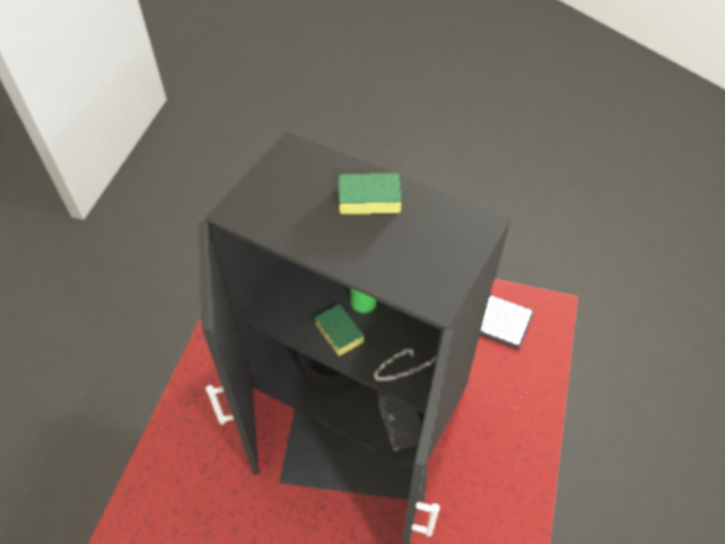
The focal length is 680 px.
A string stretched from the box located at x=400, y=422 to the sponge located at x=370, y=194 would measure 0.59 m.
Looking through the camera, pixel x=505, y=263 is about 2.91 m away.
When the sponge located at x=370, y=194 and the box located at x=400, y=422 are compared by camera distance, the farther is the box.
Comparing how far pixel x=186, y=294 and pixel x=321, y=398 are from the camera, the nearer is pixel x=321, y=398.
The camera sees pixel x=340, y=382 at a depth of 1.60 m.
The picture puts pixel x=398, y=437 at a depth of 1.50 m.
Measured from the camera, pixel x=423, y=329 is 1.41 m away.
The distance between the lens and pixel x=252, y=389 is 1.65 m.
